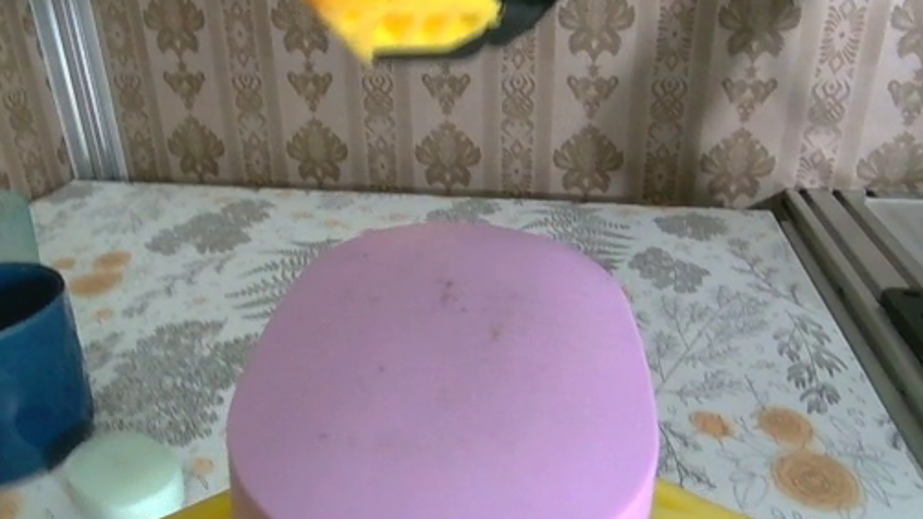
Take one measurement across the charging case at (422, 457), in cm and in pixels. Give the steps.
Real size ≈ 3.5 cm
Edges: (230, 457), (657, 457)
Size in pixels = 657 - 230 = 427 px
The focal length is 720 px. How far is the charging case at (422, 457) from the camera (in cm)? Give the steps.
Depth = focal length · real size / size in pixels = 720 · 3.5 / 427 = 5.9 cm
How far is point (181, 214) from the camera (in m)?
0.673
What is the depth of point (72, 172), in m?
0.790
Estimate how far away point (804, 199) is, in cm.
66.9
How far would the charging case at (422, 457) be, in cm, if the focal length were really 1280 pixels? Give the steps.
Depth = focal length · real size / size in pixels = 1280 · 3.5 / 427 = 10.5 cm
